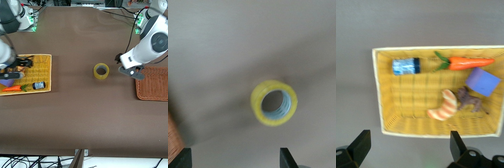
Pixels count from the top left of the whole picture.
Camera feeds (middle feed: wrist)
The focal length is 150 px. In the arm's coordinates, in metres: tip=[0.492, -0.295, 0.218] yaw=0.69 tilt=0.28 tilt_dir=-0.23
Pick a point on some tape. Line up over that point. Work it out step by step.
Tape: at (274, 102)
Where the gripper would land: (225, 92)
Offset right in the image ≈ 0.128 m
Offset up in the image ≈ -0.037 m
Image right, in the arm's axes = (cos(yaw), sin(yaw)) = (cos(0.69), sin(0.69)) = (0.771, 0.637)
Image up, in the arm's axes = (-sin(yaw), cos(yaw)) = (-0.637, 0.771)
Move = offset right × image right + offset up × image up = 0.128 × (0.771, 0.637) + (-0.037) × (-0.637, 0.771) = (0.122, 0.053) m
New position = tip + move = (0.492, -0.295) + (0.122, 0.053) = (0.614, -0.242) m
Length of the move = √(0.122² + 0.053²) = 0.133 m
Lined up before moving (within 0.02 m)? 0.133 ≥ 0.02, so no
